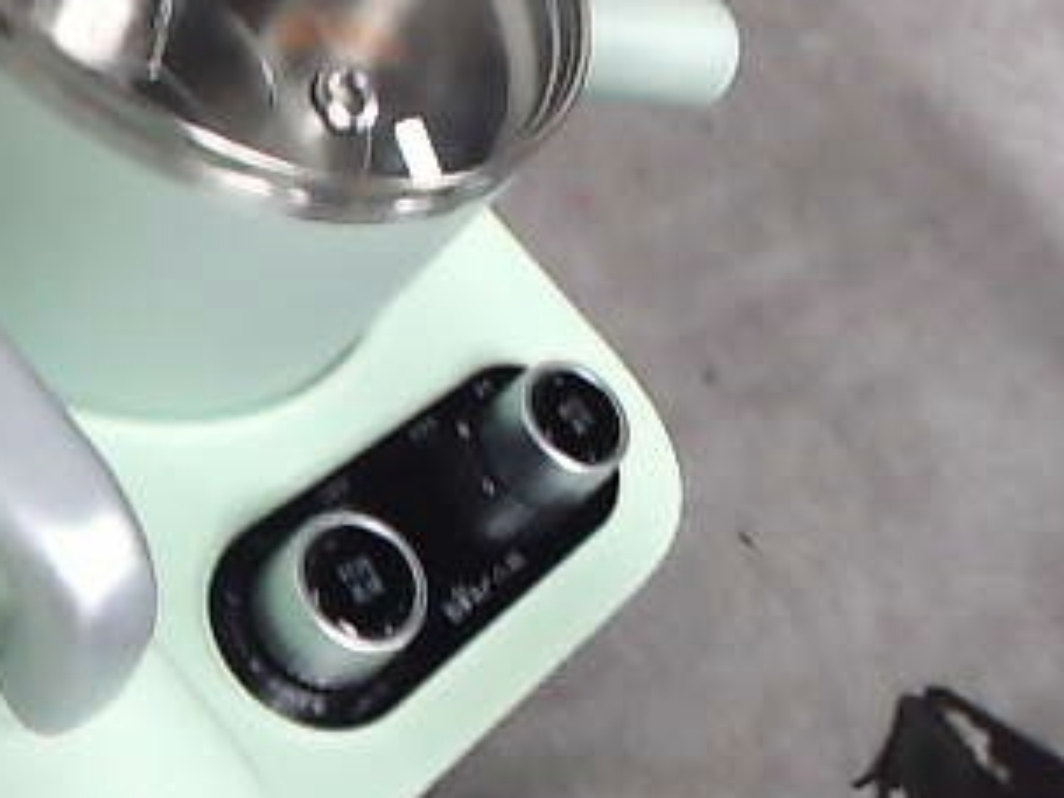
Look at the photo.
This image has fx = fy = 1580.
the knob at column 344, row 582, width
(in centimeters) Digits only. 4
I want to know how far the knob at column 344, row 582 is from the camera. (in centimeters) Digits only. 33
